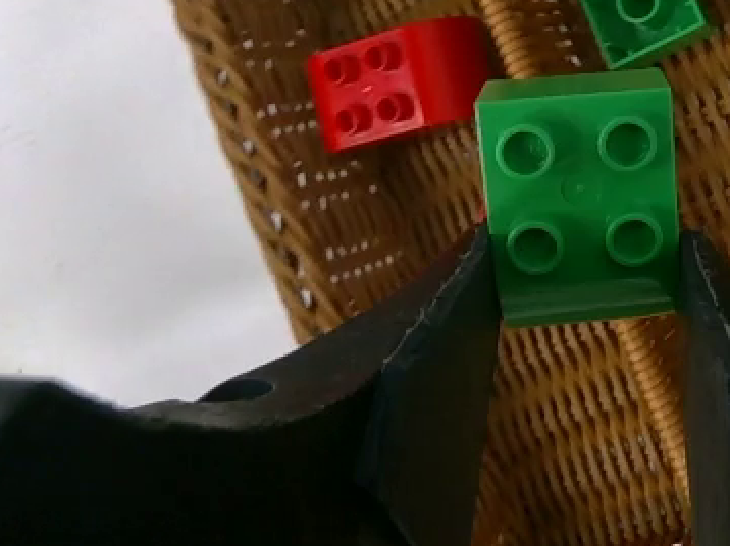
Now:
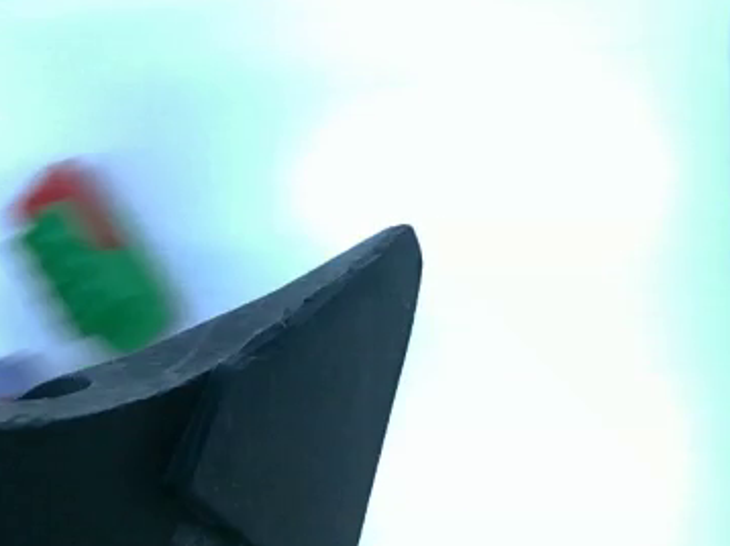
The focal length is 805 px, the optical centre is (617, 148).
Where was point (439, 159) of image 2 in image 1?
[46, 209]
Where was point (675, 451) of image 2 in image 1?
hidden
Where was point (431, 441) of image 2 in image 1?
hidden
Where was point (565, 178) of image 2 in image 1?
[147, 187]
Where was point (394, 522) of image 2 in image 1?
out of view
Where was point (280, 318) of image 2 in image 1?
on the gripper
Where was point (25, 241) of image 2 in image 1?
out of view
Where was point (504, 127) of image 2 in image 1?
[83, 155]
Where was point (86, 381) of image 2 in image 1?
on the gripper
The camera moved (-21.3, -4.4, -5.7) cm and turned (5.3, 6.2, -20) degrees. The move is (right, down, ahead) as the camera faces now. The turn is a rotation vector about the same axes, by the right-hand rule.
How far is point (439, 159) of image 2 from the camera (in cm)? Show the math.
Match in image 1: (46, 209)
Lens distortion: too large to triangulate
Depth ≈ 39.3 cm
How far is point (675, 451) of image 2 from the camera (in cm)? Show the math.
Match in image 1: hidden, so can't triangulate
Depth ≈ 35.4 cm
